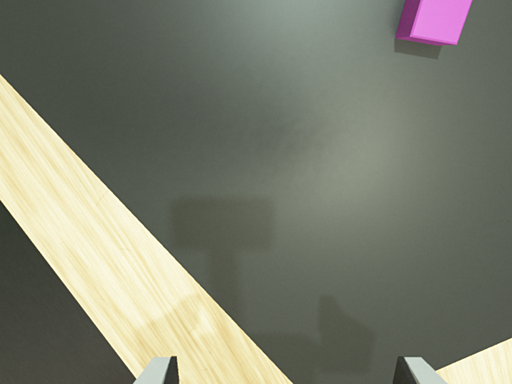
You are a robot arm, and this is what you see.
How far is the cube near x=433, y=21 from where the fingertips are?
0.196 m
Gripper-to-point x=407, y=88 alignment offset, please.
right: 0.092 m / up: 0.087 m
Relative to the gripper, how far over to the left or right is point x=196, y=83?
left: 0.052 m
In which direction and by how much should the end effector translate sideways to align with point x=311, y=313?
right: 0.039 m
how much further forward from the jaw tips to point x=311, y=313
0.154 m
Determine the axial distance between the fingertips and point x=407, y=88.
0.149 m
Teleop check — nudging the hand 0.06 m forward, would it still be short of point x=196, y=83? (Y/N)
Y
